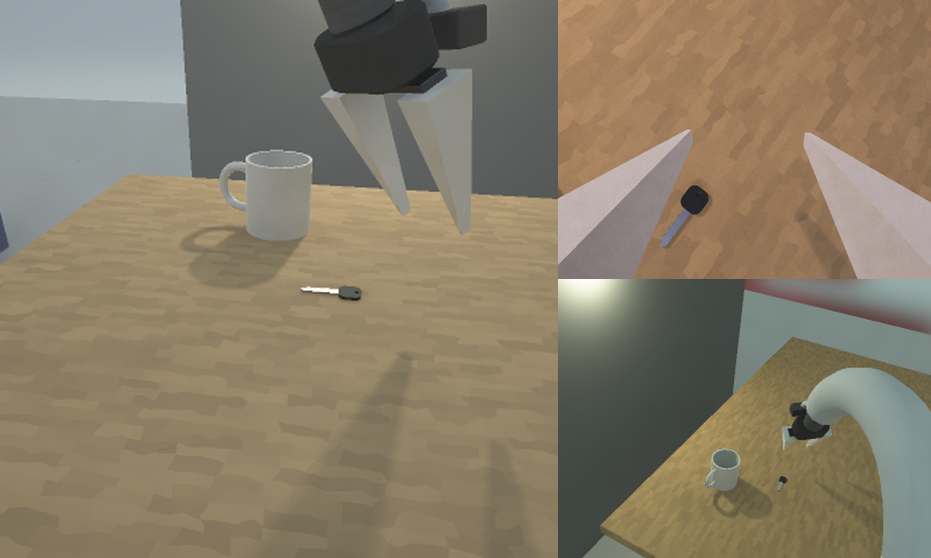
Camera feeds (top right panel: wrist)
Centering the tool tip on the key at (689, 206) calls for a sideways translation of 1.9 inches left.
In the gripper's frame, the key at (689, 206) sits relative to its pointing line, up or down, at 3.1 inches down.
The forward distance from the fingertips along the gripper's pointing direction to the key at (689, 206) is 1.3 inches.
